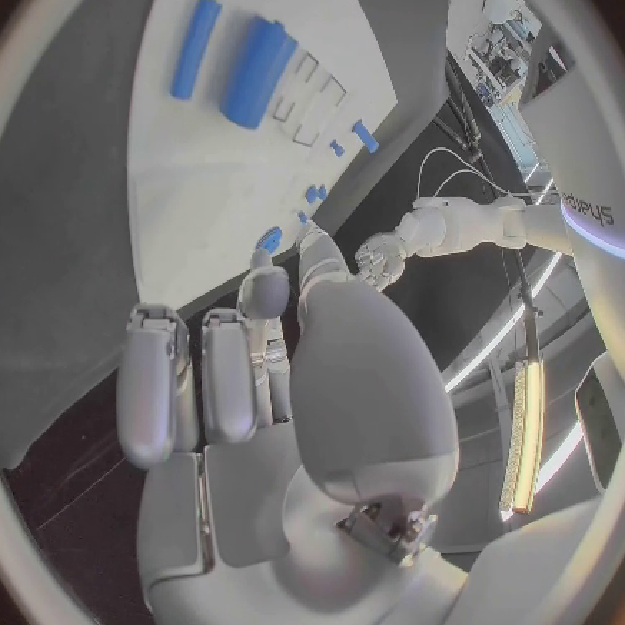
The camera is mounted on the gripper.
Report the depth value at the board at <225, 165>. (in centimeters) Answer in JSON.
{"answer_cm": 15.0}
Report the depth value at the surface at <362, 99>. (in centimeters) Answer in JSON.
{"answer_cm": 19.8}
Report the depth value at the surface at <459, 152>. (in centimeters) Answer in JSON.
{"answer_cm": 50.3}
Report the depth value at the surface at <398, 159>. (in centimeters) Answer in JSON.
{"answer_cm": 60.2}
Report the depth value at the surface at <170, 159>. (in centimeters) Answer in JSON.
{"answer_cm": 10.3}
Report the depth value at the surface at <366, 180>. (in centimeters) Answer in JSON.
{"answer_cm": 55.4}
